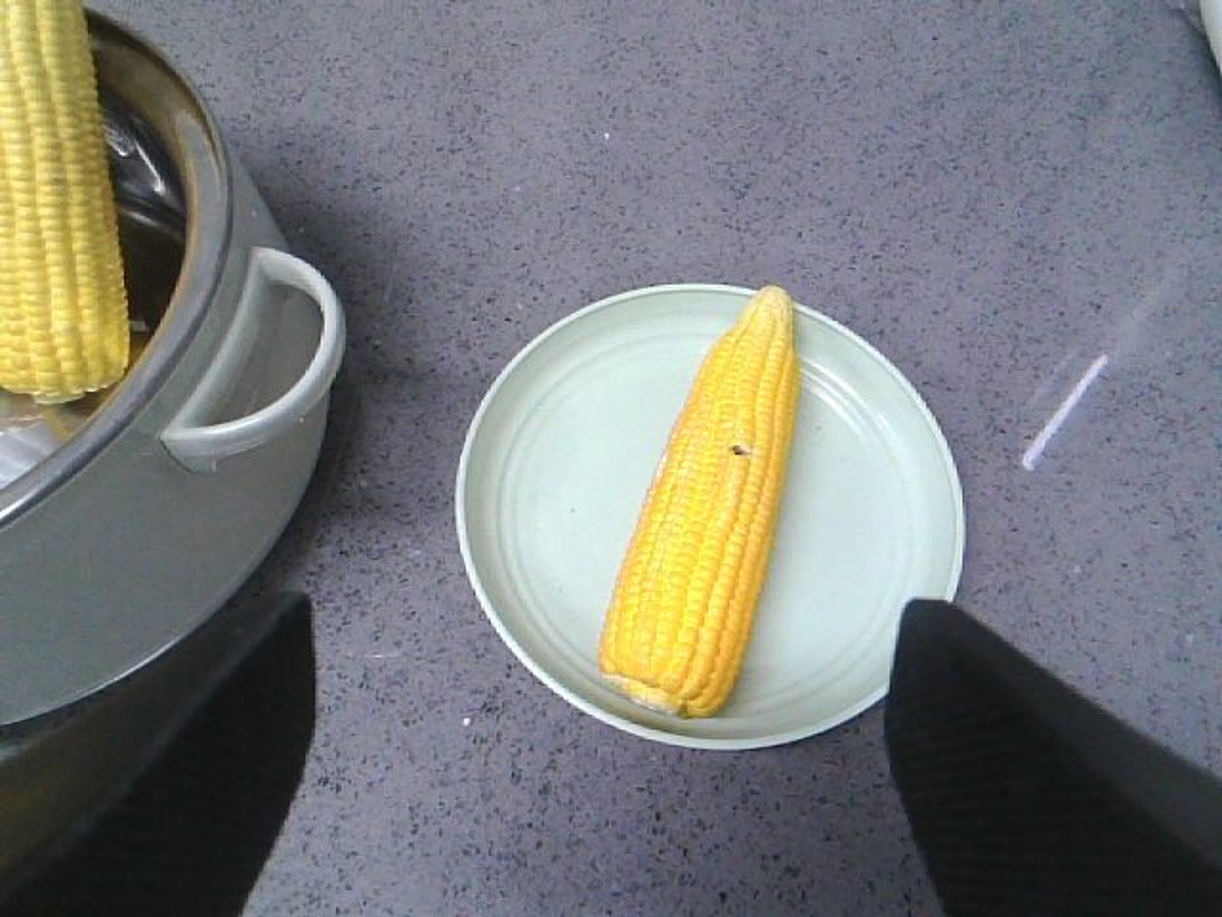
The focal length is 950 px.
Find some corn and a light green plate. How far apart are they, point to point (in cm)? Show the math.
Corn: at (694, 572), depth ~ 32.9 cm
Light green plate: at (566, 438), depth ~ 39.8 cm
Offset across the image ~ 6.6 cm
Depth offset = 39.8 - 32.9 = 6.9 cm
Total distance = sqrt(offset across the image**2 + depth offset**2) = sqrt(6.6**2 + 6.9**2) = 9.5 cm
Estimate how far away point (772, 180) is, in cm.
48.6
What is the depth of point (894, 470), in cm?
38.3
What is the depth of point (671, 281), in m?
0.451
